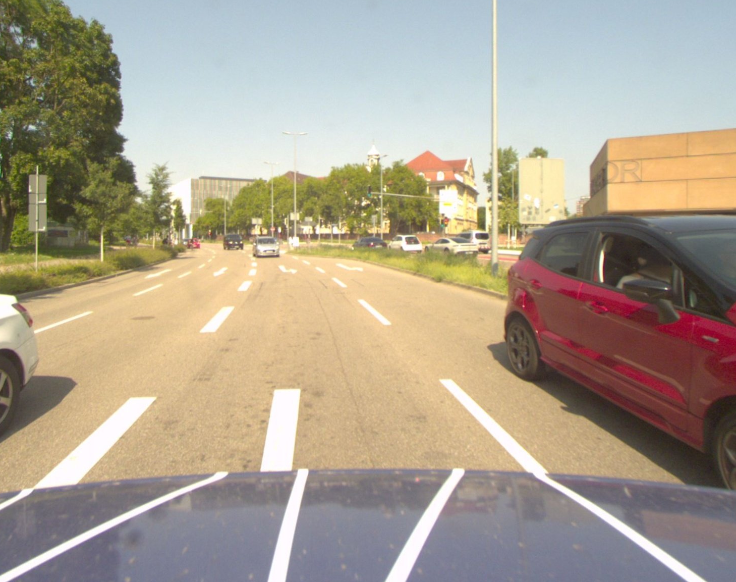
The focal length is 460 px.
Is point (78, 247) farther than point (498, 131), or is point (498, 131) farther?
point (78, 247)

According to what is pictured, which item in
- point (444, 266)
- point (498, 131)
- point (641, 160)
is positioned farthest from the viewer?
point (641, 160)

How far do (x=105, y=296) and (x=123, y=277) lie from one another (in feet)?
23.1

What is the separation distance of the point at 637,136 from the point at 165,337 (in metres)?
32.4

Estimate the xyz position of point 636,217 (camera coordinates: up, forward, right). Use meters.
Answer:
(5.27, 34.54, 18.11)

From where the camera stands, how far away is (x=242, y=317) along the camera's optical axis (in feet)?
30.7

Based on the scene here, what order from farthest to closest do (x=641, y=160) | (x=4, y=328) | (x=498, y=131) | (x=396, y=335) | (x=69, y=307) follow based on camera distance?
1. (x=641, y=160)
2. (x=498, y=131)
3. (x=69, y=307)
4. (x=396, y=335)
5. (x=4, y=328)

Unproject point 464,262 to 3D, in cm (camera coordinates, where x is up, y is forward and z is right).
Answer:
(111, 1771, 337)

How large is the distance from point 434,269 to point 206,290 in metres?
7.42

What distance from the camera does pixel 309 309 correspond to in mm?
10437

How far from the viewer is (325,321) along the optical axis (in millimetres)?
8951

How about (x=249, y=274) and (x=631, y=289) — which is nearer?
(x=631, y=289)

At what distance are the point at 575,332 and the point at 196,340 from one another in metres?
5.59

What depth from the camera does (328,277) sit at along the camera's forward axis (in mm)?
17915

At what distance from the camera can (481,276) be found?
1403 centimetres

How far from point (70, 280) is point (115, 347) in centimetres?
1063

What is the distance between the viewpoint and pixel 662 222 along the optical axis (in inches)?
1343

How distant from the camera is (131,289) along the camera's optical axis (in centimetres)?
1476

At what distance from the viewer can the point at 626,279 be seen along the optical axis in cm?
408

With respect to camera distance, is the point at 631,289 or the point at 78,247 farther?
the point at 78,247

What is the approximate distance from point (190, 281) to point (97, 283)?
372 cm

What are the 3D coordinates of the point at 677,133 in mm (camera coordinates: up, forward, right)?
(9747, 30136, 18406)

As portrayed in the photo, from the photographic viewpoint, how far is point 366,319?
911cm
